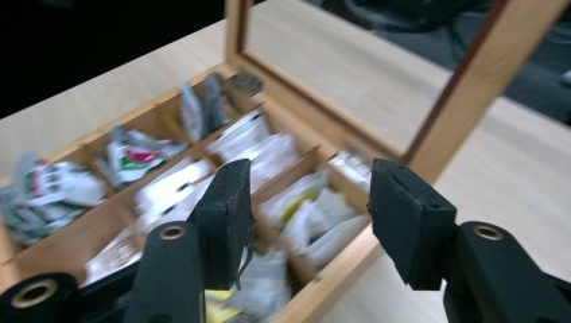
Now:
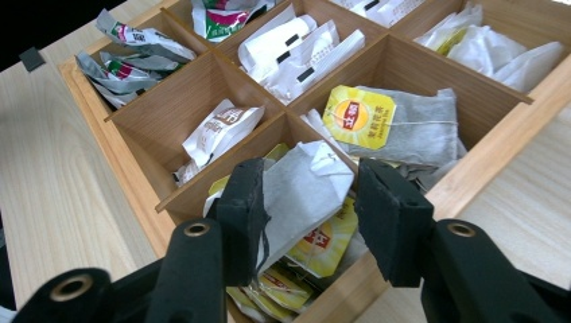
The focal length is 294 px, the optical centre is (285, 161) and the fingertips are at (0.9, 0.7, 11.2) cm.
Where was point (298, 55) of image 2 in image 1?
[182, 206]
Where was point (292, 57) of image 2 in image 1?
[177, 208]
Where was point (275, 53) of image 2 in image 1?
[167, 198]
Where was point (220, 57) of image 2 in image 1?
[119, 205]
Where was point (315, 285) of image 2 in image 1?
out of view
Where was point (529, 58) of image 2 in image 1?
[339, 231]
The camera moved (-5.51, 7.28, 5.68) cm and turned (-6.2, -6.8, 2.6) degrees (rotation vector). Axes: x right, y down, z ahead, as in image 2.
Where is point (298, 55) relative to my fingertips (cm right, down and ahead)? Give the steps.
Match in image 1: (182, 206)
Lens distortion: small
Corrected for the turn = (182, 206) rotated by (6.2, 6.8, -2.6) degrees = (222, 177)
Disparity in y = 177 - 55 = 122 px
Pixels from centre = 177 - 161 = 16 px
Depth = (focal length * move down - pixels from centre * move ahead) / disparity = (294 * 7.28 - 16 * 5.68) / 122 = (2140.32 - 90.88) / 122 = 2049.44 / 122 = 16.8 cm
Right of the camera = (x - centre x) * depth / focal length = (298 - 285) * 16.8 / 294 = 0.7 cm
Down from the camera = (y - centre y) * depth / focal length = (55 - 161) * 16.8 / 294 = -6.1 cm
Offset = (right, down, depth) - fingertips = (0.7, -6.1, 16.8) - (0.9, 0.7, 11.2) = (-0.2, -6.8, 5.6) cm
Between the fingers? no
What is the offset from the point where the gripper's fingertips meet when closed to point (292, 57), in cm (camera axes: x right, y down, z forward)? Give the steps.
Match in image 1: (177, 208)
Lens distortion: small
Corrected for the turn = (177, 208) rotated by (6.2, 6.8, -2.6) degrees = (218, 179)
Disparity in y = 179 - 57 = 122 px
Pixels from centre = 179 - 161 = 18 px
Depth = (focal length * move down - pixels from centre * move ahead) / disparity = (294 * 7.28 - 18 * 5.68) / 122 = (2140.32 - 102.24) / 122 = 2038.08 / 122 = 16.7 cm
Right of the camera = (x - centre x) * depth / focal length = (292 - 285) * 16.7 / 294 = 0.4 cm
Down from the camera = (y - centre y) * depth / focal length = (57 - 161) * 16.7 / 294 = -5.9 cm
Offset = (right, down, depth) - fingertips = (0.4, -5.9, 16.7) - (0.9, 0.7, 11.2) = (-0.5, -6.6, 5.5) cm
Between the fingers? no
